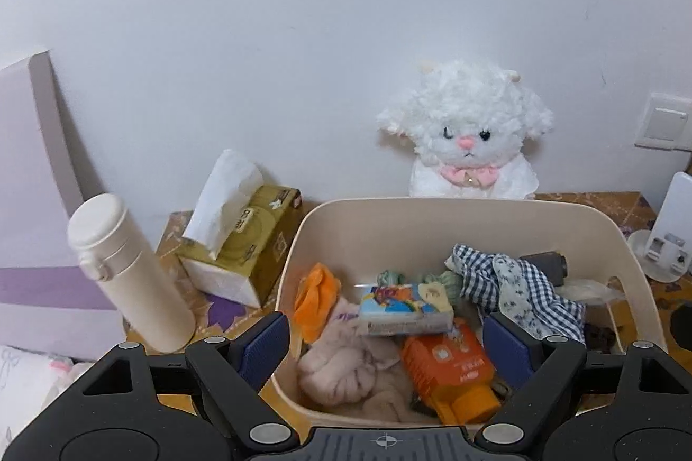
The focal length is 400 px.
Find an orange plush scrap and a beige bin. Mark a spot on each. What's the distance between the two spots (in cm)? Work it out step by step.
Orange plush scrap: pixel (316, 299), depth ≈ 31.2 cm
Beige bin: pixel (363, 237), depth ≈ 38.8 cm
Gap across the image ≈ 5.8 cm
Depth gap = 38.8 − 31.2 = 7.6 cm
Total distance = √(gap across the image² + depth gap²) = √(5.8² + 7.6²) = 9.6 cm
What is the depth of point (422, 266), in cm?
41.0
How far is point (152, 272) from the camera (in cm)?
31.3
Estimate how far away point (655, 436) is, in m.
0.050
